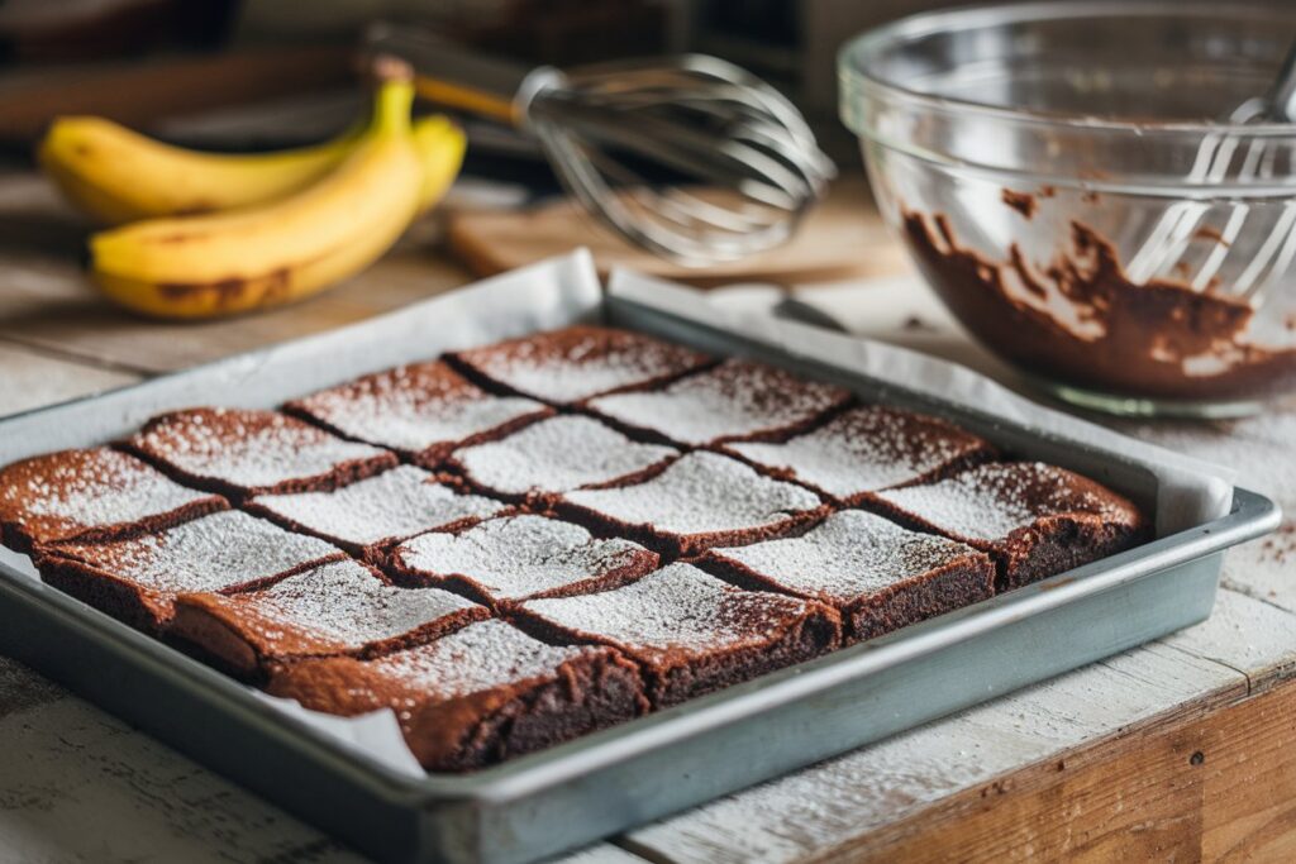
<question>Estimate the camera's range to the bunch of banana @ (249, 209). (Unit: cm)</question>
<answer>114.1 centimetres</answer>
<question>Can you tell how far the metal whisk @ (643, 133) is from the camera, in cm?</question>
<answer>111.2 centimetres</answer>
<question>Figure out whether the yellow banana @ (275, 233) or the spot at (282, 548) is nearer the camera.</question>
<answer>the spot at (282, 548)</answer>
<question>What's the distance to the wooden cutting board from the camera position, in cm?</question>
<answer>113.8 centimetres</answer>
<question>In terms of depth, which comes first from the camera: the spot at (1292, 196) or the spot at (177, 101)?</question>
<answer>the spot at (1292, 196)</answer>
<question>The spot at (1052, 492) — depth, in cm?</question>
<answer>85.4 centimetres</answer>
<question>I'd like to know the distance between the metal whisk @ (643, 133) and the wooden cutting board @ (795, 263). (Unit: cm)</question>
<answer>8.7 centimetres</answer>
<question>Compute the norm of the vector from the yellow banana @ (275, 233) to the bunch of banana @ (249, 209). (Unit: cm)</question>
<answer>6.1 centimetres</answer>
